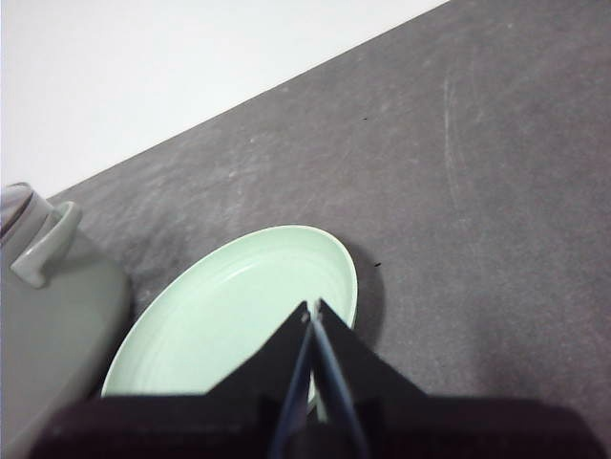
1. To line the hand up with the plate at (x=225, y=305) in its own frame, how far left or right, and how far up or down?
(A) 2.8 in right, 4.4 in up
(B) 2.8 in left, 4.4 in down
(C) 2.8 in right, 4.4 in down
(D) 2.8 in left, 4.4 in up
(B) 2.8 in left, 4.4 in down
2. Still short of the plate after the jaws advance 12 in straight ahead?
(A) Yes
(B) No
(B) No
